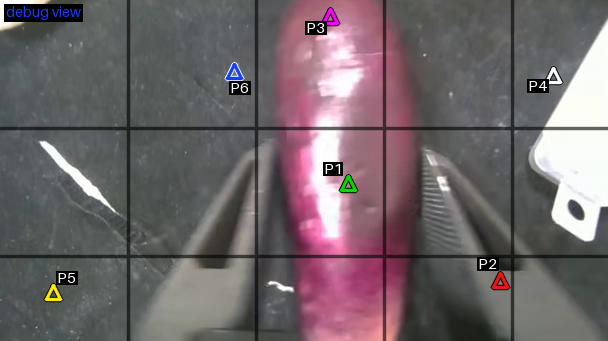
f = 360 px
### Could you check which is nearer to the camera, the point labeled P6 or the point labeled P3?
point labeled P3

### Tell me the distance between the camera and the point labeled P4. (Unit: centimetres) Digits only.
14.0

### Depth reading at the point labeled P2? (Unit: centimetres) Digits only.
7.4

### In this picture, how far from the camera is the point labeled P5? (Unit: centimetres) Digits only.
12.8

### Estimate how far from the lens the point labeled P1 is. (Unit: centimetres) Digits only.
9.6

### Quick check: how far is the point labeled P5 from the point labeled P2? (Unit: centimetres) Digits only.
14.3

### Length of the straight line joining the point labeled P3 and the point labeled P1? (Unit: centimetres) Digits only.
4.7

